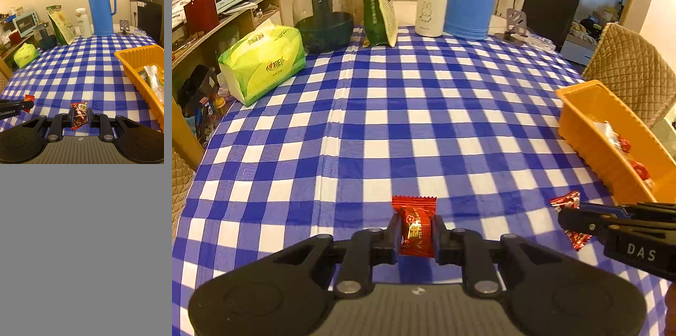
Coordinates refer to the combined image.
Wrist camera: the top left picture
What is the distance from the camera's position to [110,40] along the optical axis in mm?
449

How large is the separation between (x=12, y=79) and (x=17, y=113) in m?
0.378

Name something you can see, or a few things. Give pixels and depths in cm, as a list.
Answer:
- white Miffy bottle [83, 24]: 45.7 cm
- red patterned snack packet [80, 114]: 12.9 cm
- green seed bag [60, 26]: 45.0 cm
- orange tray [136, 59]: 26.0 cm
- white pouch [156, 82]: 18.5 cm
- blue thermos jug [101, 17]: 43.7 cm

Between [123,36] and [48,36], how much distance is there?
0.438m

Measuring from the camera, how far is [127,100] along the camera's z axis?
0.691 ft

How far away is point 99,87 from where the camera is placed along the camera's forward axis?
256mm

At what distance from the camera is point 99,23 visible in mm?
464

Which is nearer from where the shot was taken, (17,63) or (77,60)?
(77,60)

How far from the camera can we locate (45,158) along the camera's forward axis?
35 millimetres

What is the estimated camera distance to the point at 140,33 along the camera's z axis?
0.450 metres

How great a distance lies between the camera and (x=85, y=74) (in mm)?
302

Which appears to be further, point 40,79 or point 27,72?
point 27,72

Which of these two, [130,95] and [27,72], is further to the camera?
[27,72]

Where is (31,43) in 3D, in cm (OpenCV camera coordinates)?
(-68.3, -53.7, 108.9)

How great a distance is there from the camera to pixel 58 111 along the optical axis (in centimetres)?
22.8

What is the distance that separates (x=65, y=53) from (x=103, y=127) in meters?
0.411

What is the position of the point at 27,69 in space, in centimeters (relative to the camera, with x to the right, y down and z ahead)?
(-27.7, -7.0, 42.3)

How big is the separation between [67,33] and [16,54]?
12.51 inches
